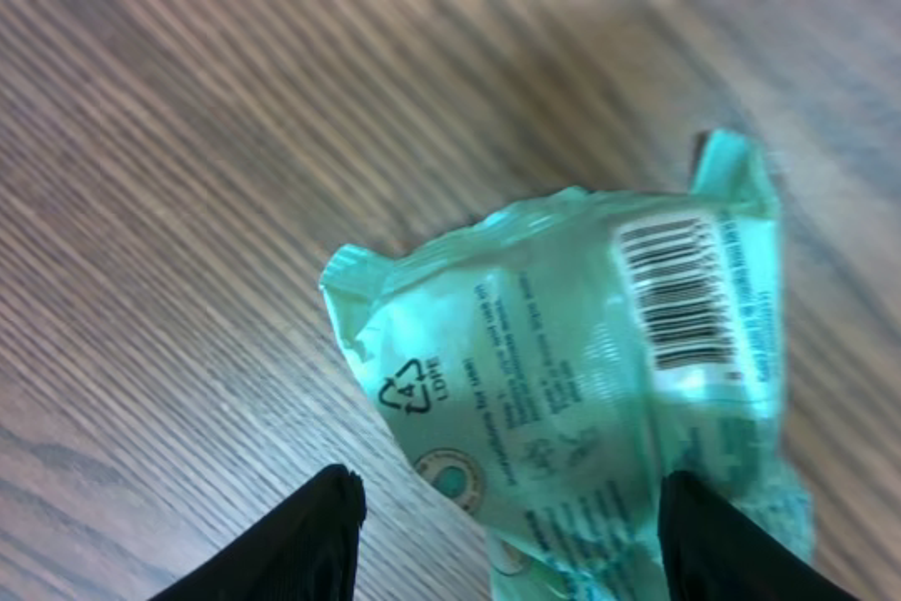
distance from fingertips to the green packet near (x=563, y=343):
2.8 cm
